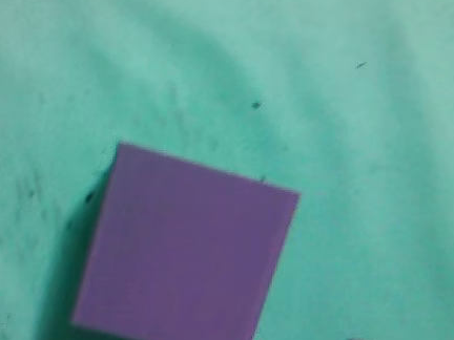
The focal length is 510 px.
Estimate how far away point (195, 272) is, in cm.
15.0
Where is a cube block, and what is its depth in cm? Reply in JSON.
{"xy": [187, 251], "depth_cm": 14.9}
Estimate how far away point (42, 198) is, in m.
0.198
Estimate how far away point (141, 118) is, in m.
0.195
